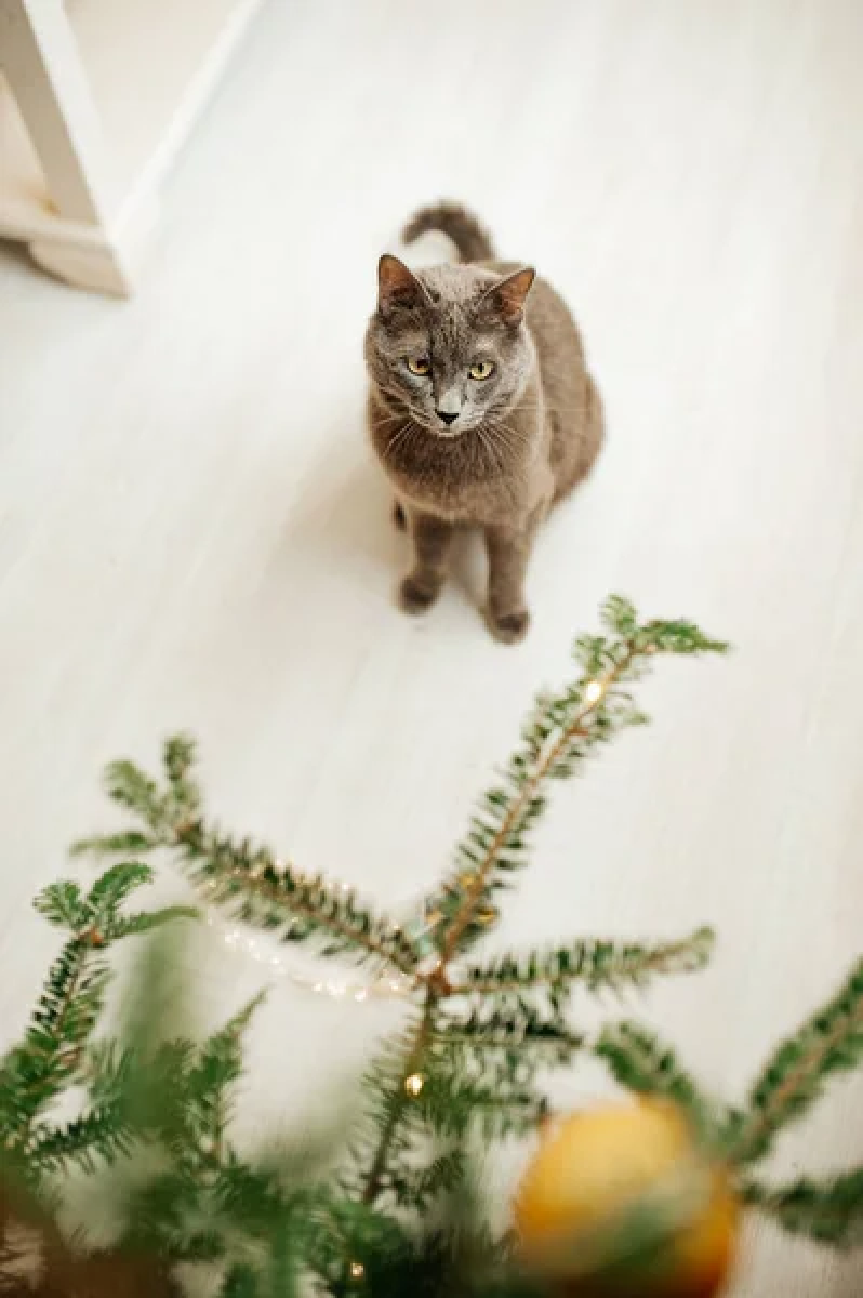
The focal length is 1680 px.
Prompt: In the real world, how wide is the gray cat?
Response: Best guess: 0.19 m.

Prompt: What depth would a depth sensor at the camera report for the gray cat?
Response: 1.34 m or so.

